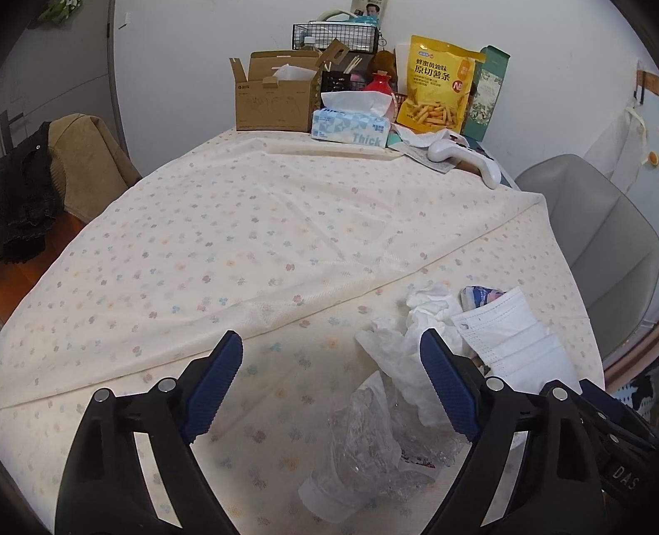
* **the cardboard box @ (276,98) → the white controller @ (463,158) length:** 37.9 cm
* **d(the flowered tablecloth @ (255,248), the small blue tissue packet @ (480,294)):** 20.3 cm
* **distance from camera to the flowered tablecloth @ (255,248):** 22.7 cm
* **the tissue box @ (351,125) distance from viewpoint:** 39.3 cm
* **the yellow snack bag @ (438,89) depth estimate:** 50.3 cm
* **camera depth of the white controller @ (463,158):** 40.9 cm
